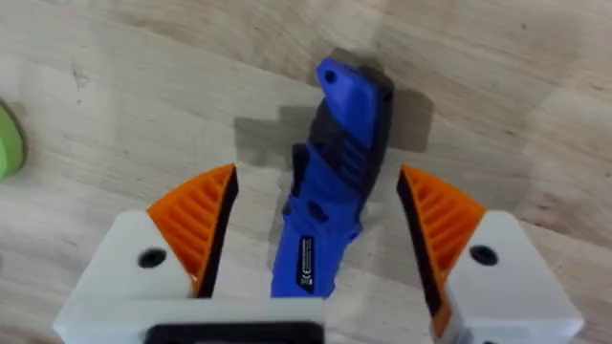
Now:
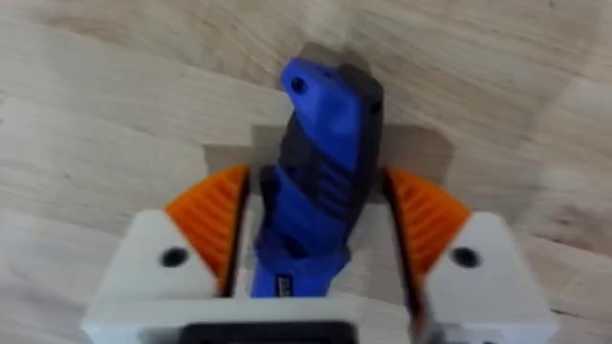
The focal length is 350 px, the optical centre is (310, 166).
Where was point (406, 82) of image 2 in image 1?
[412, 82]
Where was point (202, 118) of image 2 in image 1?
[246, 106]
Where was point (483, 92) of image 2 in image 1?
[473, 92]
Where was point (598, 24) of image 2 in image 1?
[562, 42]
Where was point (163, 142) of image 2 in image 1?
[212, 125]
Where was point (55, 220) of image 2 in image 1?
[109, 191]
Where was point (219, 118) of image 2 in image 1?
[260, 106]
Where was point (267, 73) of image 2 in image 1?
[302, 70]
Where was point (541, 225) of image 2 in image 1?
[524, 210]
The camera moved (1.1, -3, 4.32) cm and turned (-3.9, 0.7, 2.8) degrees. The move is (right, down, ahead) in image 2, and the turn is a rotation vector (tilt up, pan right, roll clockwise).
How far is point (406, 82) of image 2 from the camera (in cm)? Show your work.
Match in image 1: (412, 82)
Lens distortion: small
Without the rotation = (412, 82) rotated by (3.9, -0.7, -2.8) degrees = (404, 52)
Shift in y = 52 - 82 = -30 px
Pixels from centre = 52 - 166 = -114 px
Depth = (focal length * move down - pixels from centre * move ahead) / shift = (350 * (-3) - (-114) * 4.32) / (-30) = (-1050 - (-492.48)) / (-30) = -557.52 / (-30) = 18.6 cm
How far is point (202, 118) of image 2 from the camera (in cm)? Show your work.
Match in image 1: (246, 106)
Lens distortion: small
Without the rotation = (246, 106) rotated by (3.9, -0.7, -2.8) degrees = (237, 84)
Shift in x = 237 - 202 = 35 px
Pixels from centre = 237 - 310 = -73 px
Depth = (focal length * move right - pixels from centre * move ahead) / shift = (350 * 1.1 - (-73) * 4.32) / 35 = (385 - (-315.36)) / 35 = 700.36 / 35 = 20.0 cm
